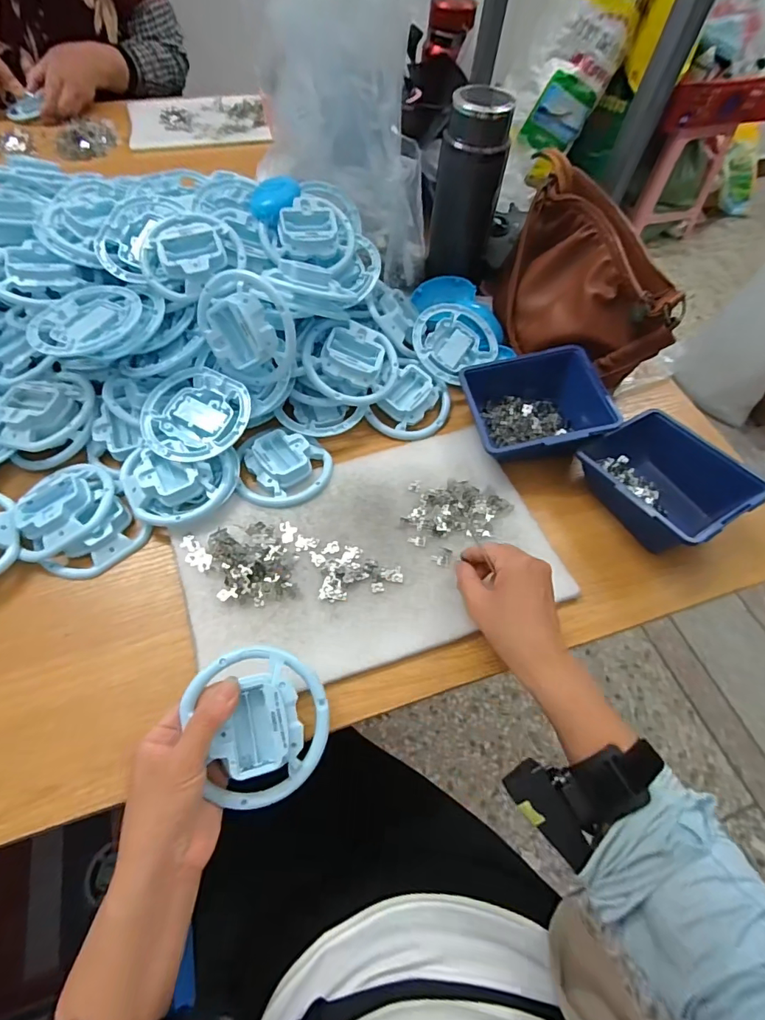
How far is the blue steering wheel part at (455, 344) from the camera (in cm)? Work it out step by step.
Edges: (416, 320), (460, 384)
Physical size ≈ 9.3 cm
Apparent size = √((460 − 416)² + (384 − 320)²) = 78 px
Focal length ≈ 470 px
Depth = focal length × physical size / apparent size = 470 × 9.3 / 78 = 56.0 cm
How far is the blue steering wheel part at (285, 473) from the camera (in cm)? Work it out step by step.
Edges: (240, 468), (333, 468)
Physical size ≈ 9.4 cm
Apparent size = 333 − 240 = 93 px
Depth = focal length × physical size / apparent size = 470 × 9.4 / 93 = 47.5 cm
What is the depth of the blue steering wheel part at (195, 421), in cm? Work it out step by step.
Edges: (140, 414), (250, 413)
Physical size ≈ 11.0 cm
Apparent size = √((250 − 140)² + (414 − 413)²) = 110 px
Depth = focal length × physical size / apparent size = 470 × 11.0 / 110 = 47.0 cm
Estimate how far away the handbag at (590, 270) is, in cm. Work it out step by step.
Edges: (540, 155), (676, 326)
Physical size ≈ 24.4 cm
Apparent size = √((676 − 540)² + (326 − 155)²) = 218 px
Depth = focal length × physical size / apparent size = 470 × 24.4 / 218 = 52.6 cm
